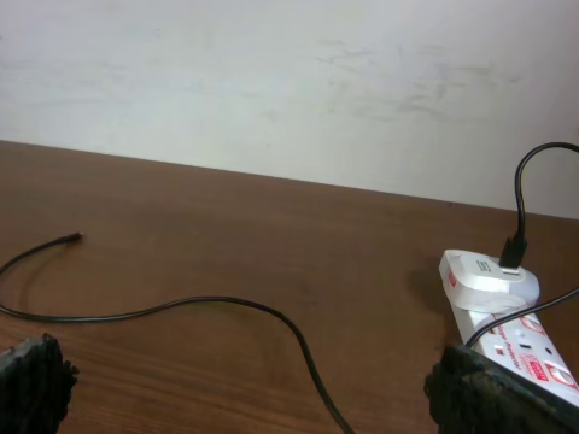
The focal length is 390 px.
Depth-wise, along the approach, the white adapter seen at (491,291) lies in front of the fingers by 20.0 cm.
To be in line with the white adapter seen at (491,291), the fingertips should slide 19.8 cm right.
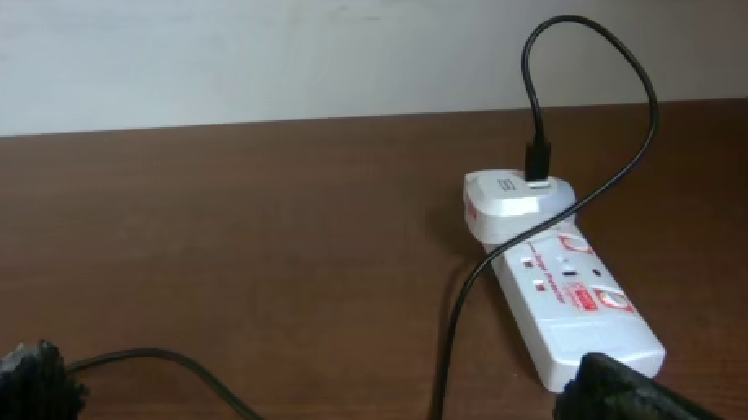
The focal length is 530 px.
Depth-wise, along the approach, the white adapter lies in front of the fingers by 17.1 cm.
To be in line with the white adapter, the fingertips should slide 14.3 cm right.
